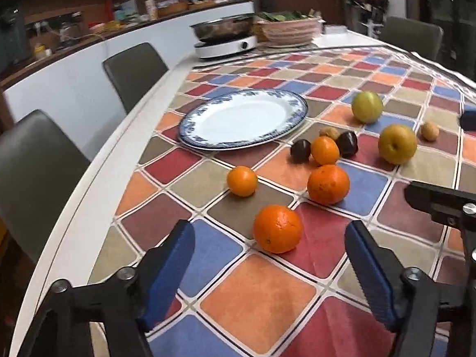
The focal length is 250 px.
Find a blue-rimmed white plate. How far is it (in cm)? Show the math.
Location: (189, 134)
Edges: (178, 125), (308, 111)
Size in pixels = sqrt((308 - 178)**2 + (125 - 111)**2) = 131 px
Physical size ~ 21.7 cm
Depth = focal length * physical size / size in pixels = 250 * 21.7 / 131 = 41.4 cm
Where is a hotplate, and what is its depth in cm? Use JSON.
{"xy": [226, 48], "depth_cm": 84.0}
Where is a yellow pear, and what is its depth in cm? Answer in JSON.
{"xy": [396, 143], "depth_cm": 25.4}
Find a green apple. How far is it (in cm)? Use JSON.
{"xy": [366, 107], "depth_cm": 33.8}
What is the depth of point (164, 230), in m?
0.241
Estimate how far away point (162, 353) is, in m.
0.135
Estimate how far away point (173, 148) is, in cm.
38.1
